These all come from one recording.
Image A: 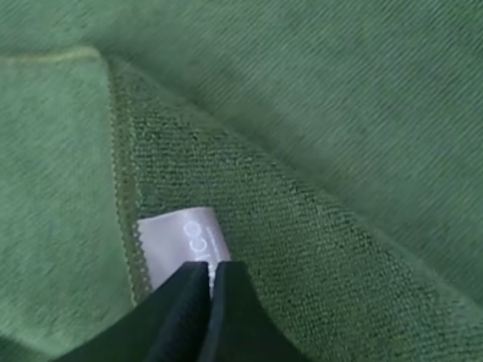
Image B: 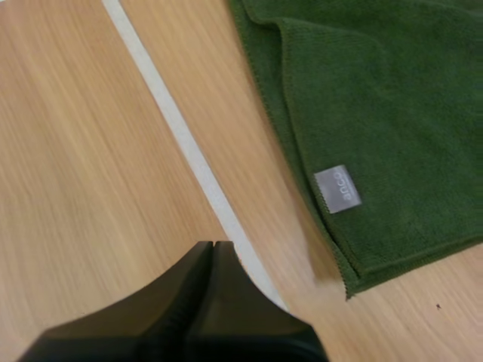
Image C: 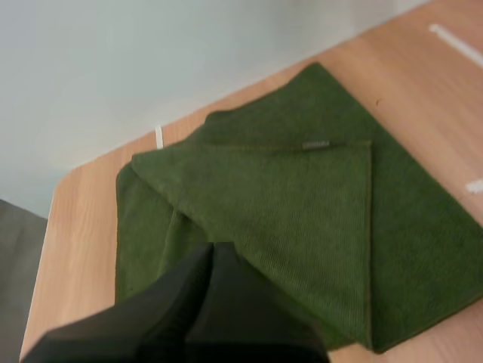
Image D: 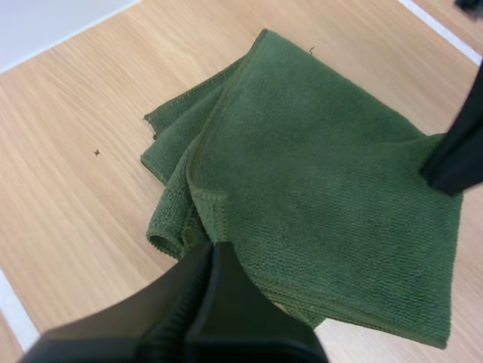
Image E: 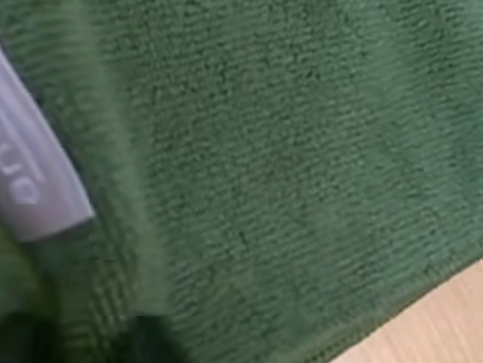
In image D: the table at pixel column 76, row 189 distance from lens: 22.5 cm
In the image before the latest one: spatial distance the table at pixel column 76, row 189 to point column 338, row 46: 26.8 cm
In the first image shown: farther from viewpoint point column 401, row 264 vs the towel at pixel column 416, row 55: the towel at pixel column 416, row 55
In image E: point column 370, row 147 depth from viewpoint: 16.2 cm
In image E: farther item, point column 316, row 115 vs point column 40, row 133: point column 316, row 115
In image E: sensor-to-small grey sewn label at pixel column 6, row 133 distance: 10.9 cm
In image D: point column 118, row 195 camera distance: 22.6 cm
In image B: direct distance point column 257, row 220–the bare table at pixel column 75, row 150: 14.1 cm
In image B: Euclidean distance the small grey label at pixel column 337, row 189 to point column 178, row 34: 17.3 cm
